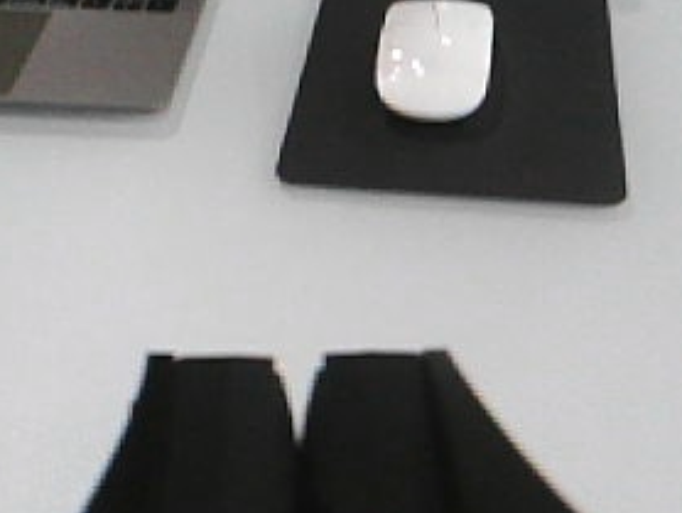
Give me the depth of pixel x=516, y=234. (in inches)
Approximately 21 inches.
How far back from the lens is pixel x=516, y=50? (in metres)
Approximately 0.65 metres.
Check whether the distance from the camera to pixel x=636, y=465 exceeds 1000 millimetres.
No.
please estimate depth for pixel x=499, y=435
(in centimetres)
Approximately 10 centimetres.
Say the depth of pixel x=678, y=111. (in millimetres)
Approximately 613 millimetres.
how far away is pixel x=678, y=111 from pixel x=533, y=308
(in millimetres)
Approximately 163 millimetres.
